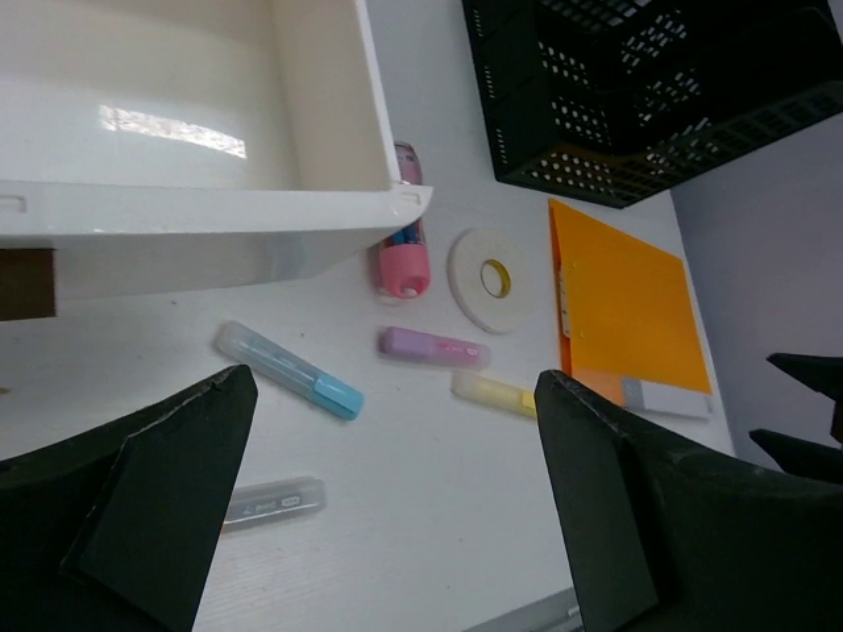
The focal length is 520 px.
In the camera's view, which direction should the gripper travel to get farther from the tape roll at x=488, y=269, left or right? Left
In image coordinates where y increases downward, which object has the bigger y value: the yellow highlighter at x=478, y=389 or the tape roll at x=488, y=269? The yellow highlighter
